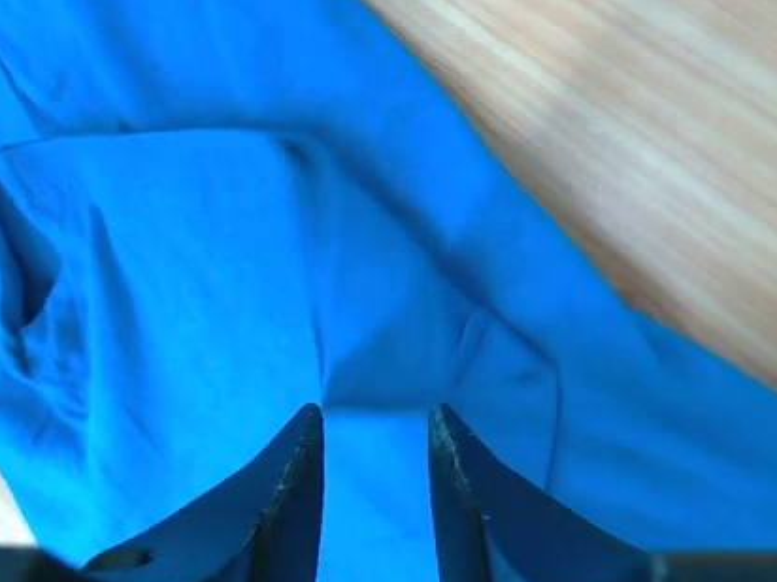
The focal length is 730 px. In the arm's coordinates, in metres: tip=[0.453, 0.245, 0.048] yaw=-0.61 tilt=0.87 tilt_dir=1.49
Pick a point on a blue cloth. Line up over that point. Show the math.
Blue cloth: at (195, 213)
Going straight down, the gripper lands at: (431, 399)
Offset right in the picture: about -0.069 m
Offset up in the picture: about 0.042 m
Picture right, in the arm's axes = (cos(yaw), sin(yaw)) = (cos(-0.61), sin(-0.61)) = (0.820, -0.573)
Picture up, in the arm's axes = (-sin(yaw), cos(yaw)) = (0.573, 0.820)
Move = offset right * picture right + offset up * picture up = -0.069 * (0.820, -0.573) + 0.042 * (0.573, 0.820) = (-0.033, 0.074) m
Target = tip + move = (0.453, 0.245) + (-0.033, 0.074) = (0.420, 0.319) m
Distance to move = sqrt((-0.033)^2 + 0.074^2) = 0.081 m
Lined up before the move (within 0.02 m)? 0.081 >= 0.02, so no
